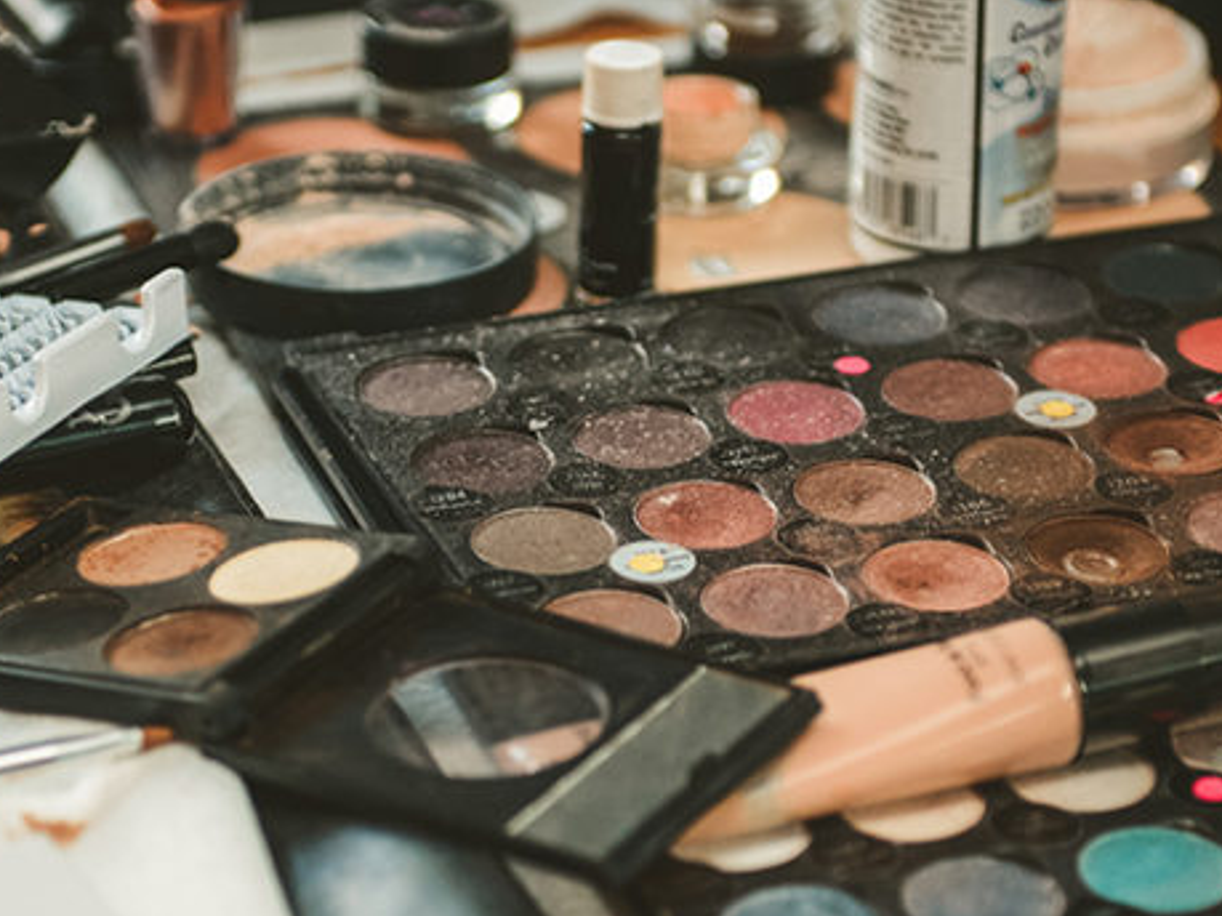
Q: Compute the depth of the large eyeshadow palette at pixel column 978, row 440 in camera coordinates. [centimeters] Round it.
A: The large eyeshadow palette at pixel column 978, row 440 sits about 74 centimeters away.
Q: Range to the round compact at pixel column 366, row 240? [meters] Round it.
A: It's about 0.83 meters away.
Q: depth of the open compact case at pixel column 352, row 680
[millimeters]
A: Depth: 677 millimeters.
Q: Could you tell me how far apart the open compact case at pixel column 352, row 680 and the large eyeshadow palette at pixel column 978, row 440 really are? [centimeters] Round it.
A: Looks like 13 centimeters.
